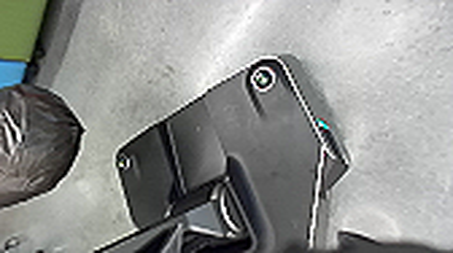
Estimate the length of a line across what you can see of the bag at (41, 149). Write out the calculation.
Actual span ≈ 23.2 cm
Edges: (41, 90), (41, 192)
Span in pixels = 192 − 90 = 102 px
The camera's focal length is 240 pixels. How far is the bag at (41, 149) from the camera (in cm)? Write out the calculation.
Distance = focal length × actual span ÷ span in pixels = 240 × 23.2 ÷ 102 = 54.6 cm
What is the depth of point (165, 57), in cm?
104.8
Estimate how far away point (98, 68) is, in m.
1.26
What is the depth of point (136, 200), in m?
0.80
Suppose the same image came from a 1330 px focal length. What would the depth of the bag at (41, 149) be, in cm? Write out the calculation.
Distance = focal length × actual span ÷ span in pixels = 1330 × 23.2 ÷ 102 = 302.5 cm
